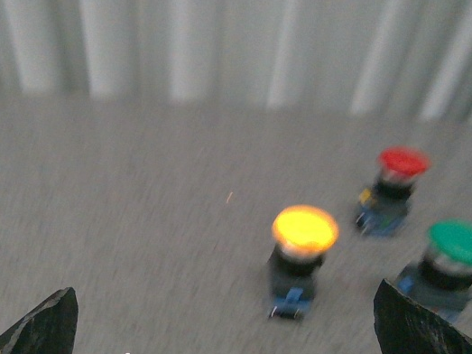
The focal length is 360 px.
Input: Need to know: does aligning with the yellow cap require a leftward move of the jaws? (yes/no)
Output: no
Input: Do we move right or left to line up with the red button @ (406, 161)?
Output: right
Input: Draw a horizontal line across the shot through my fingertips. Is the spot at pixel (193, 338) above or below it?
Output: below
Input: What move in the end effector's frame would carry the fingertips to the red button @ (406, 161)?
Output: 170 millimeters right / 34 millimeters down / 198 millimeters forward
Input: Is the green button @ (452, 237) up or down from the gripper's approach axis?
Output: down
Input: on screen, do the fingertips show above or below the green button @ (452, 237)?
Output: below
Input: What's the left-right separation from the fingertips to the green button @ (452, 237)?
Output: 152 millimeters right
